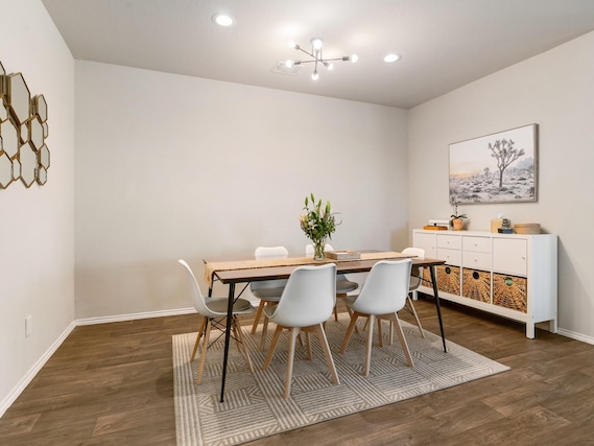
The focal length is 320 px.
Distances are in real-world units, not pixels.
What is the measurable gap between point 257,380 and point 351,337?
3.73 feet

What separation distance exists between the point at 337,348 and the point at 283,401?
3.01 ft

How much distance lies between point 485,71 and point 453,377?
10.9 feet

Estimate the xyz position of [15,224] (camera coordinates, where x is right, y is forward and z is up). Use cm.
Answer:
(-178, 198, -1)

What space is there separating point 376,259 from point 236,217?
190 centimetres

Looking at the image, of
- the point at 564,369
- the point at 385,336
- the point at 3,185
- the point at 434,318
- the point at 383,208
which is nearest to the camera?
the point at 3,185

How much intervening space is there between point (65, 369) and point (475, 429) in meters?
2.74

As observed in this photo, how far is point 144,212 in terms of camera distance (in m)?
3.53

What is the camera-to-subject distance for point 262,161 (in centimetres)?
407

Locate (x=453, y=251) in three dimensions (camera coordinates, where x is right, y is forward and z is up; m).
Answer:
(1.83, 3.78, -0.33)

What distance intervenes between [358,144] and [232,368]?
11.4 ft

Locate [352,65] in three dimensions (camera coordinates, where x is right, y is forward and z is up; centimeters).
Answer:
(60, 347, 171)

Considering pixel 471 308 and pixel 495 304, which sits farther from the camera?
pixel 471 308

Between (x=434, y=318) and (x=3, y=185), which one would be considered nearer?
(x=3, y=185)

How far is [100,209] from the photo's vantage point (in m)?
3.37

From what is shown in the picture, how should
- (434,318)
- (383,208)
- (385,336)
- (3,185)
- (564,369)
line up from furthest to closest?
(383,208) > (434,318) > (385,336) > (564,369) > (3,185)

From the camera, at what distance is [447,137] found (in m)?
4.35

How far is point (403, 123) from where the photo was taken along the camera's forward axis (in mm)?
4992

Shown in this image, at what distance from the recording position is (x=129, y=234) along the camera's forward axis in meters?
3.48

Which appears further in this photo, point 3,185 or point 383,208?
point 383,208

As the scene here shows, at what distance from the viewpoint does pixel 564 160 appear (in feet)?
10.2

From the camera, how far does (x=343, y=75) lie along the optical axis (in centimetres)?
374

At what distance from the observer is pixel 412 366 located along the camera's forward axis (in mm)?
2417
